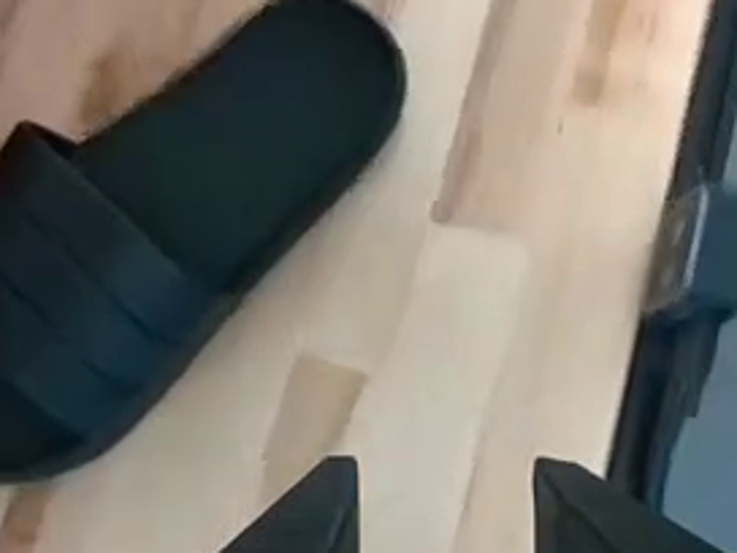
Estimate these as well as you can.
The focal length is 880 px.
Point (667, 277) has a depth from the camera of 0.344 metres.
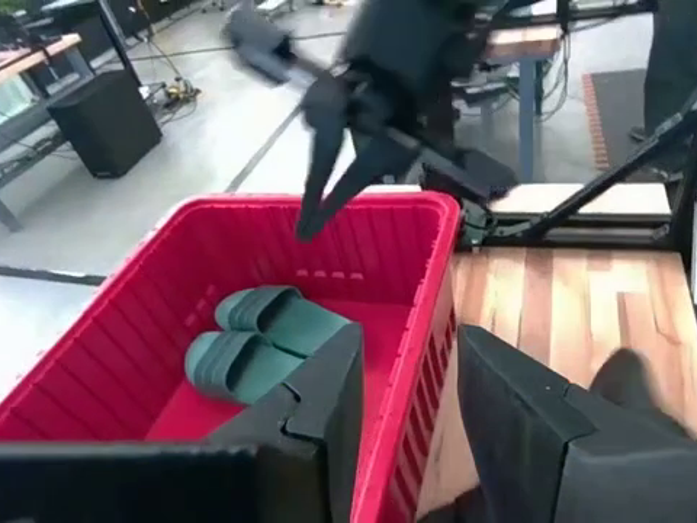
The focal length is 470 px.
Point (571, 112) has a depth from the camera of 2.819 metres.
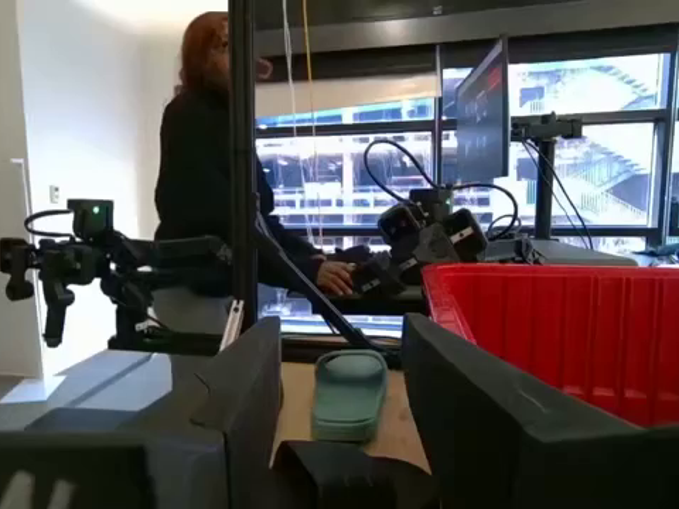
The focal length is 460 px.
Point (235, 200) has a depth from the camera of 0.755 metres.
